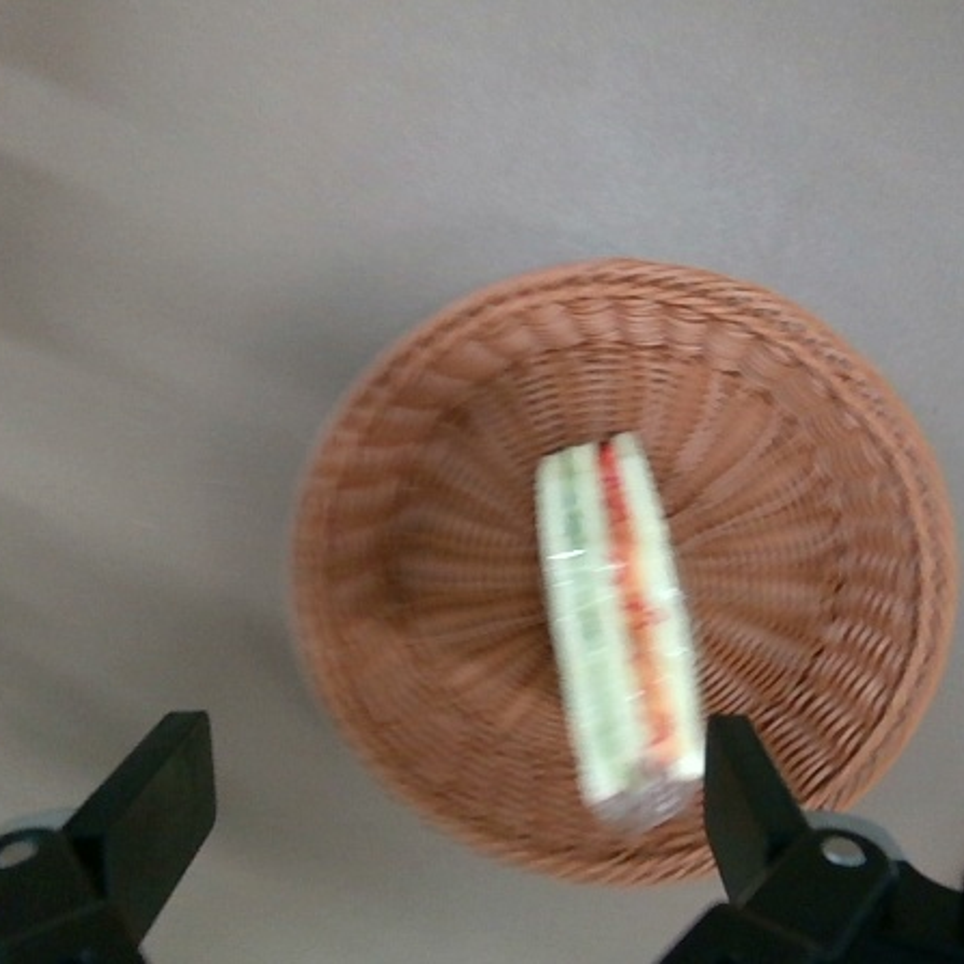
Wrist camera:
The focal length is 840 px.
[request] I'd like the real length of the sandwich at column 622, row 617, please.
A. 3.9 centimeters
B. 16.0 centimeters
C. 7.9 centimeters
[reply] B. 16.0 centimeters
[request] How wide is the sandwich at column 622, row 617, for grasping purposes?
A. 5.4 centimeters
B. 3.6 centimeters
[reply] A. 5.4 centimeters
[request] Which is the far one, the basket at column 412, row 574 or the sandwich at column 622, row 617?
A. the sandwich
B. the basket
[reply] B. the basket
